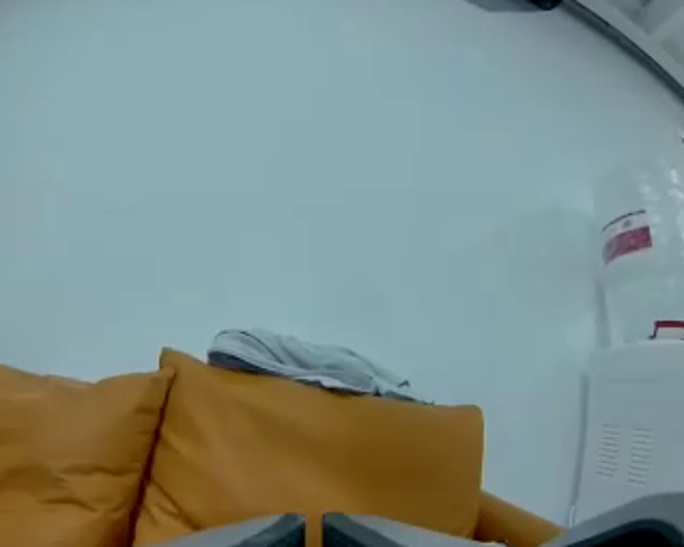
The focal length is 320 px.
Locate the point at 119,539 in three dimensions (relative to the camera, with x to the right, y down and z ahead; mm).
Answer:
(-235, 268, 217)

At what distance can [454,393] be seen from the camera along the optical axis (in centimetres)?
59.8

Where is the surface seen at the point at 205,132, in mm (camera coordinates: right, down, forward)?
(-279, -311, 659)

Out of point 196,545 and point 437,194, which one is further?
point 437,194

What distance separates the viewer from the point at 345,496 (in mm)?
321

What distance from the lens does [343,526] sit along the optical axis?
79mm

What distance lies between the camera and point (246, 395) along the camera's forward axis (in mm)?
384

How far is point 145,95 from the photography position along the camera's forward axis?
0.665 metres

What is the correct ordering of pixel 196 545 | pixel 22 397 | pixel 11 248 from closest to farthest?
pixel 196 545, pixel 22 397, pixel 11 248

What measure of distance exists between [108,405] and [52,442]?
7.9 cm

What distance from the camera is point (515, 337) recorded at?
674 millimetres

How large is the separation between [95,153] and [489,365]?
94.2 centimetres

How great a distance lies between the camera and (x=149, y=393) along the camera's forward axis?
34.5 centimetres

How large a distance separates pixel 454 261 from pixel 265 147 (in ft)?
1.509

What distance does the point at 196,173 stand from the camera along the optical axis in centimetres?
62.1

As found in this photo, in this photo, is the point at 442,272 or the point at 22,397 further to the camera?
the point at 442,272

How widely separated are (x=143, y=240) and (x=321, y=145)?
413 mm

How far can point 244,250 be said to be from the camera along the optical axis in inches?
23.24

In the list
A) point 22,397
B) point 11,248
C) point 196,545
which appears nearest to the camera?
point 196,545

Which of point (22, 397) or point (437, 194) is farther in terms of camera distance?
point (437, 194)

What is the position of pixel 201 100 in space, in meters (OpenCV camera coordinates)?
(-0.303, -0.406, 0.688)

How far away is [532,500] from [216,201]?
92.0cm

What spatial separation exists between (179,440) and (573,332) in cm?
87.0
